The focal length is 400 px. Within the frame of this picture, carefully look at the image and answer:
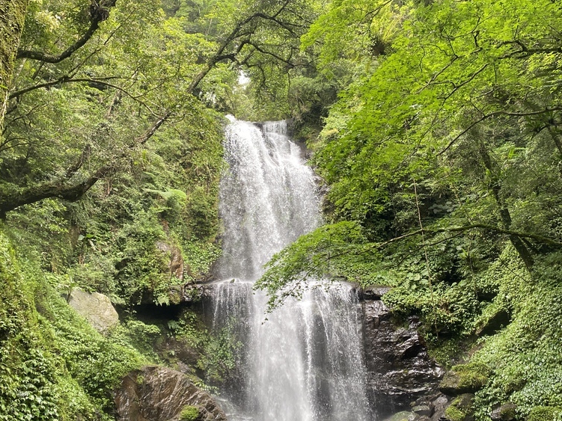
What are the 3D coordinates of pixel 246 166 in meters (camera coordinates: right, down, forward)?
(-1.64, -2.13, 19.52)

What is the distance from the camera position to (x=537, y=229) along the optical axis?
352 inches

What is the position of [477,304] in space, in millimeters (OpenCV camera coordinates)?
(5897, 2834, 11722)

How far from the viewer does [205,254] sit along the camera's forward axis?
1572 centimetres

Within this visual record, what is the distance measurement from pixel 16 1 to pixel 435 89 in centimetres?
456

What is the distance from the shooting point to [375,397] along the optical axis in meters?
11.5

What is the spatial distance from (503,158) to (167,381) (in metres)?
10.2

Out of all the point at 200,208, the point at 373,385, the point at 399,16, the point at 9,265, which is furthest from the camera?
the point at 200,208

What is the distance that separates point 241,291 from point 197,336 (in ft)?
6.65

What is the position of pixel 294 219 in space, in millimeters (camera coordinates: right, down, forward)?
(610, 399, 17501)

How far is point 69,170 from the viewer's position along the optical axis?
827 cm

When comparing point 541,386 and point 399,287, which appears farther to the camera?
point 399,287

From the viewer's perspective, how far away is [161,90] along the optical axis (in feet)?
24.5

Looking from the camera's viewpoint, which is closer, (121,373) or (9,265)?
(9,265)

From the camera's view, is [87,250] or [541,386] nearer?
[541,386]

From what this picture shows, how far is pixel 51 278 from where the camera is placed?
866 cm

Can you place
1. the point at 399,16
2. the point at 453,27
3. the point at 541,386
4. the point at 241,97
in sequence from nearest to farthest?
the point at 453,27 → the point at 541,386 → the point at 399,16 → the point at 241,97

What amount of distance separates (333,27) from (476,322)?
29.8ft

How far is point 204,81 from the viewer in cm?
1046

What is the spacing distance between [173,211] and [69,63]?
818cm

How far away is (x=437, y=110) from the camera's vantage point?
16.8 feet

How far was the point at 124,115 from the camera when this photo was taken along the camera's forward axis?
31.6 feet

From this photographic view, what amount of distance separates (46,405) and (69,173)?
15.2ft
